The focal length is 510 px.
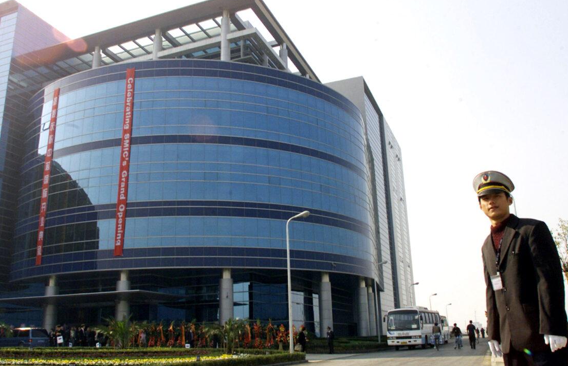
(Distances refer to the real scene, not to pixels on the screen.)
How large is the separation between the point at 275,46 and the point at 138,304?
33193 mm

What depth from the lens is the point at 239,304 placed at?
46.7 meters

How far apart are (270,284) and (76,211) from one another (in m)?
19.0

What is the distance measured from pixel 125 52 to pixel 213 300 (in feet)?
105

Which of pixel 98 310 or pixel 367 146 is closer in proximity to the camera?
pixel 98 310

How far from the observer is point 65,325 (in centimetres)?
4482

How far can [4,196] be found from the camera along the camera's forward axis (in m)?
52.6

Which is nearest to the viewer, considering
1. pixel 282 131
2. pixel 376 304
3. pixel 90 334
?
pixel 90 334

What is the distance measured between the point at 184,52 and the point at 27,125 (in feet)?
61.0

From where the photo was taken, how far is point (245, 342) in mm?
31733

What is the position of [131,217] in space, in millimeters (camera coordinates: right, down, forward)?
(-13015, 2967, 42994)

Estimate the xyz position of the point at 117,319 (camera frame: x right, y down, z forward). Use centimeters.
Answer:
(-1408, 1158, 4248)

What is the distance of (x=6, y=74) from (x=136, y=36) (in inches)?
614

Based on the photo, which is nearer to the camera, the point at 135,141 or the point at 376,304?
the point at 135,141

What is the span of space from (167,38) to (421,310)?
37998 mm

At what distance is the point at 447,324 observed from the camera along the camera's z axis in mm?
58385

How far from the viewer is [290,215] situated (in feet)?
153

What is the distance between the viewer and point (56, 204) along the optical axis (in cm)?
4576

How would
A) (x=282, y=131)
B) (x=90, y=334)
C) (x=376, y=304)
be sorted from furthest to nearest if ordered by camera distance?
(x=376, y=304) → (x=282, y=131) → (x=90, y=334)

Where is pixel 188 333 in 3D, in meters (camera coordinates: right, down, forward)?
(-6.72, 10.62, 35.58)

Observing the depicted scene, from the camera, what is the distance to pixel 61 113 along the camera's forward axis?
48.6 metres

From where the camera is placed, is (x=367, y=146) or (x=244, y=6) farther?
(x=367, y=146)

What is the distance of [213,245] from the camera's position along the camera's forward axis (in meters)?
43.0
